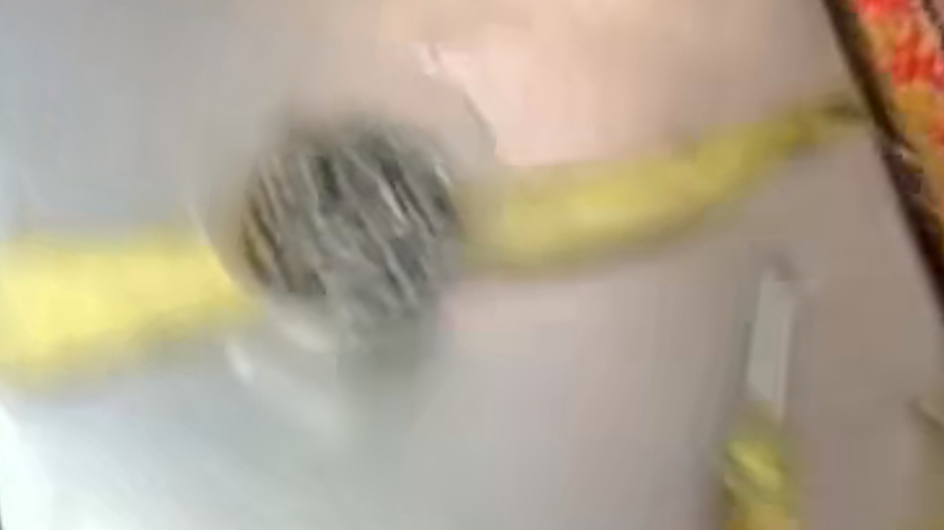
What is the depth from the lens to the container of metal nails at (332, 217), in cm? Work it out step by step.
Opposite edges: (226, 230), (466, 230)
Real size across the line of sight ~ 5.6 cm
Size in pixels = 466 - 226 = 240 px
Focal length ~ 1510 px
Distance from the camera = focal length * real size / size in pixels = 1510 * 5.6 / 240 = 35.2 cm
